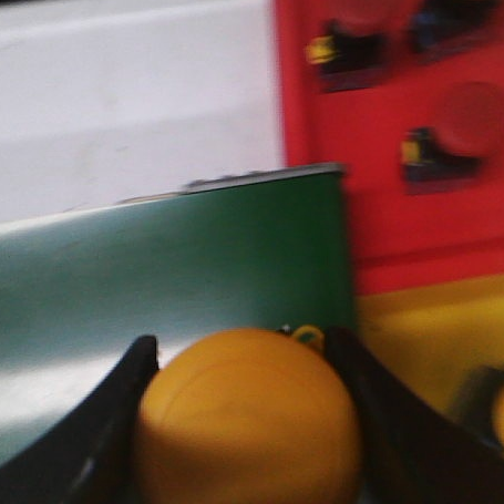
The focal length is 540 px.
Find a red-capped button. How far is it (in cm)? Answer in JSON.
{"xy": [473, 124], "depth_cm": 25.0}
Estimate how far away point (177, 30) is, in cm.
36.1
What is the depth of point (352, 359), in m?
0.098
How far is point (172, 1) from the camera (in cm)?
36.6
